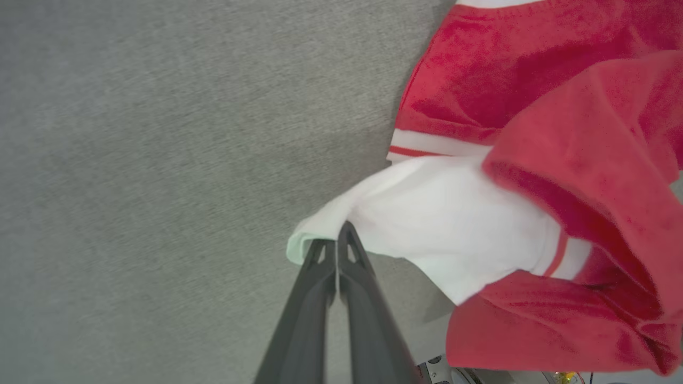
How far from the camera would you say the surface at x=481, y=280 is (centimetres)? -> 13.9 centimetres.
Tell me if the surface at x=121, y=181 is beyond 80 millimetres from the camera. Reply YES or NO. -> YES.
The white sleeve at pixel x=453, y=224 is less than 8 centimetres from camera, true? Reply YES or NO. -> NO.
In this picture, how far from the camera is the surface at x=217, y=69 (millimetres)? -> 126 millimetres.
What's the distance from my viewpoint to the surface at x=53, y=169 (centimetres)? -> 12.6 centimetres.
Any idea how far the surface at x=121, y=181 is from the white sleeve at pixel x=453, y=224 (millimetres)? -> 168 millimetres.
